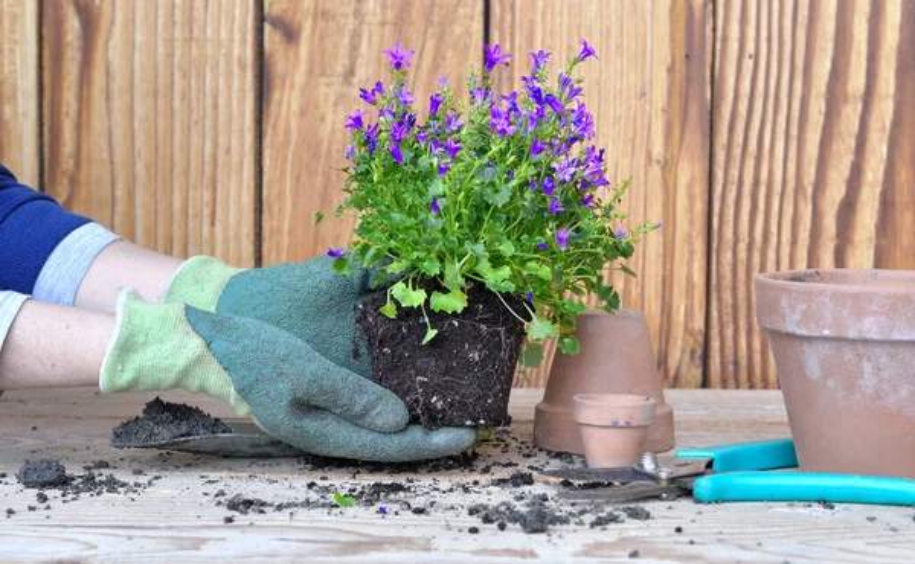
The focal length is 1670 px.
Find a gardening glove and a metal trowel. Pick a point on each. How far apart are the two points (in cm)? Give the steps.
Gardening glove: pixel (264, 383), depth ≈ 101.6 cm
Metal trowel: pixel (226, 444), depth ≈ 107.8 cm
Difference in the image plane ≈ 5.4 cm
Depth difference = 107.8 - 101.6 = 6.2 cm
Total distance = sqrt(difference in the image plane^2 + depth difference^2) = sqrt(5.4^2 + 6.2^2) = 8.2 cm
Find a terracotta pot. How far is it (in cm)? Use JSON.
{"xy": [603, 374], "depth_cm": 113.1}
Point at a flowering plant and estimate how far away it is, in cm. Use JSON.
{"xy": [487, 198], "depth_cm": 100.6}
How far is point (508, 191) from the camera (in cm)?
100.9
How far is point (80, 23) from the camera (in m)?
1.362
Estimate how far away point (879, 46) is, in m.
1.344
